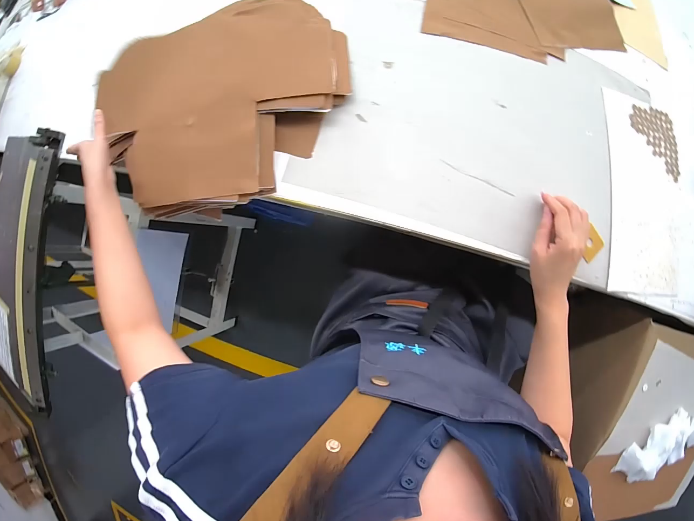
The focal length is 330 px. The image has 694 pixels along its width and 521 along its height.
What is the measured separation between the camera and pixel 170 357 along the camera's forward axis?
0.989 feet

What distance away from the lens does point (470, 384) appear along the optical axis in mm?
282

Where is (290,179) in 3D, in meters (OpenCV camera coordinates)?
(-0.079, -0.113, 0.452)

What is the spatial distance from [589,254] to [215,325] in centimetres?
111.0

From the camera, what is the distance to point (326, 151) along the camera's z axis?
1.447 feet

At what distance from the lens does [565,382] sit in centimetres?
36.8

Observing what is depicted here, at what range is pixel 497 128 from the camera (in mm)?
402

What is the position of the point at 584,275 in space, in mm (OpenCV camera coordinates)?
(338, 21, 384)

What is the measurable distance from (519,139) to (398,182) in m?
0.188

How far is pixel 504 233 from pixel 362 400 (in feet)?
0.974

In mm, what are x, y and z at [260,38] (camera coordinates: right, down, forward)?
(-128, -330, 401)

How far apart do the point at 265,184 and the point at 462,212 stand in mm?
267

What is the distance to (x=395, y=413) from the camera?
240mm

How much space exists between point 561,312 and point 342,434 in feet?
1.094

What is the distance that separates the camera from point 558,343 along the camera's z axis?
370mm

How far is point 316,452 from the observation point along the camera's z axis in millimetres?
194

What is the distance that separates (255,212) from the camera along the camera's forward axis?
1.151 metres
